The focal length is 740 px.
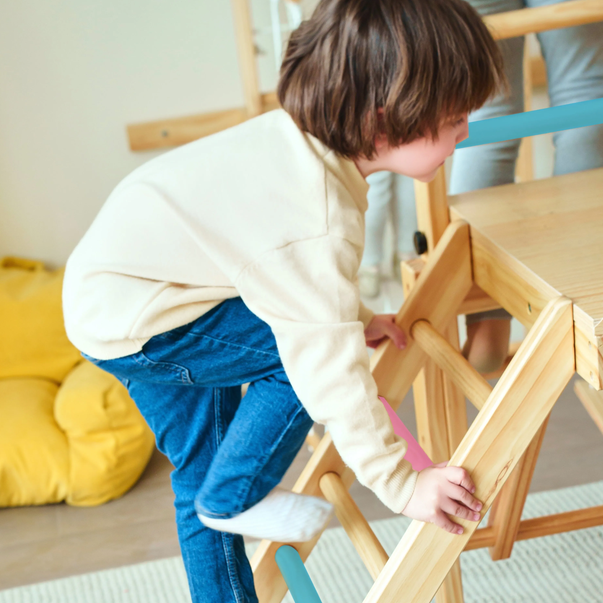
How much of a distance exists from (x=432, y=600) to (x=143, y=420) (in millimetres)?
991

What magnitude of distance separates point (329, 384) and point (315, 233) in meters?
0.14

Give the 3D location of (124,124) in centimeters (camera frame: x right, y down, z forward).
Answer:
(-50, -50, 210)

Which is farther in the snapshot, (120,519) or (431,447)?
(120,519)

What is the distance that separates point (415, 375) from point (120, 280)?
442mm

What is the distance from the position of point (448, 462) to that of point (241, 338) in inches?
10.1

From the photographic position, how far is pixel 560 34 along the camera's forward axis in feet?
3.75

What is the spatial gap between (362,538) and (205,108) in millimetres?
1554

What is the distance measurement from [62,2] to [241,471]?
165 cm

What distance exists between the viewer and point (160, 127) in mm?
2060

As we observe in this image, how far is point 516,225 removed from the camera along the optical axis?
0.91 m

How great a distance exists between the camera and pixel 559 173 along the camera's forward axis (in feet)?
4.09

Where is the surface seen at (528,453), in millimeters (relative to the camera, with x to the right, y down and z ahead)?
(312, 208, 1009)

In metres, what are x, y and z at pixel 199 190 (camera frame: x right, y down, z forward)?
(-0.10, -0.11, 0.73)

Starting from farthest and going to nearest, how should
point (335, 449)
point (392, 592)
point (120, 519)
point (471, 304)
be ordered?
point (120, 519), point (471, 304), point (335, 449), point (392, 592)

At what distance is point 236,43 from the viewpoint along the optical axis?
205 cm

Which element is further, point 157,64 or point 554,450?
point 157,64

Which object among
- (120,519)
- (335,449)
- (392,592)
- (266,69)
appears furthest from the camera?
(266,69)

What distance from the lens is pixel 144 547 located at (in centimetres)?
150

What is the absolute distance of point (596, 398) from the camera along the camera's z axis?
1414mm

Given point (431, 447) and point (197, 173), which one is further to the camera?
point (431, 447)

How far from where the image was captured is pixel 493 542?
113cm

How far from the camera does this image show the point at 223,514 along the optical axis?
793 millimetres
